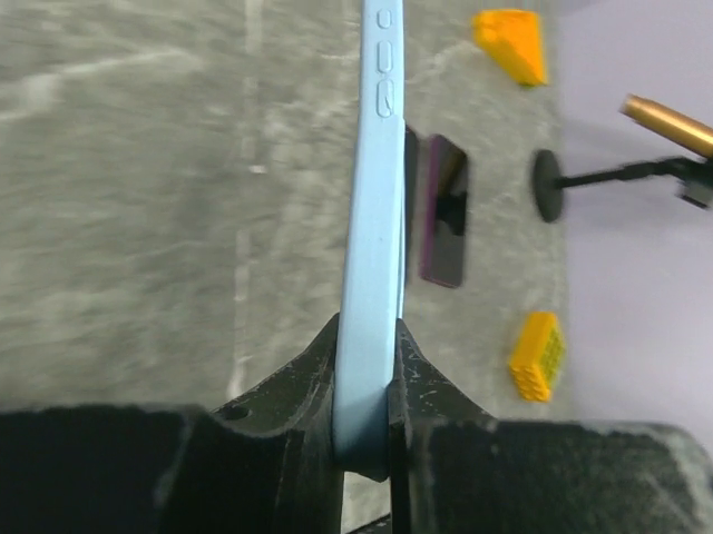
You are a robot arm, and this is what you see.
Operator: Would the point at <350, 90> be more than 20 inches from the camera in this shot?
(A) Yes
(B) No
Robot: (B) No
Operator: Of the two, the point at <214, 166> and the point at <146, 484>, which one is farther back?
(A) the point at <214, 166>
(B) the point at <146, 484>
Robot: (A) the point at <214, 166>
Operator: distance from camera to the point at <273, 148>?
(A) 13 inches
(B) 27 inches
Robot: (A) 13 inches
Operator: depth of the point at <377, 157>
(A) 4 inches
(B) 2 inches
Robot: (A) 4 inches
